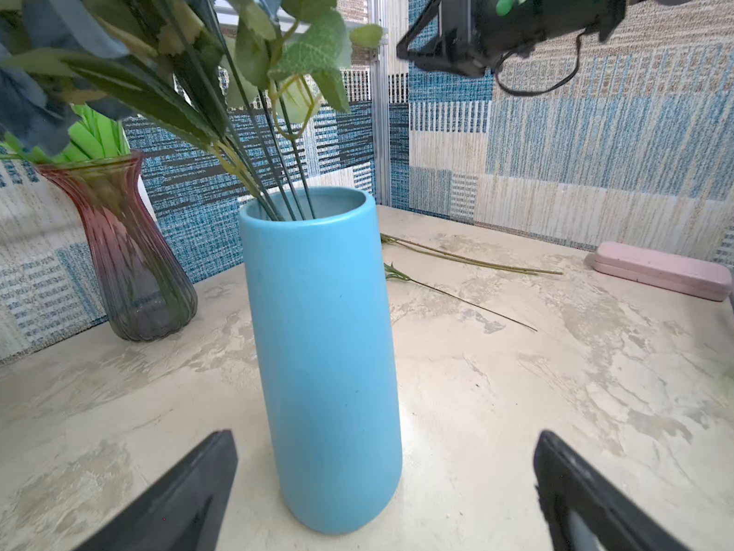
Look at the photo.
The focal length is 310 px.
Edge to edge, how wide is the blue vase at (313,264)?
7.8 cm
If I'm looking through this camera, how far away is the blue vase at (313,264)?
14.5 cm
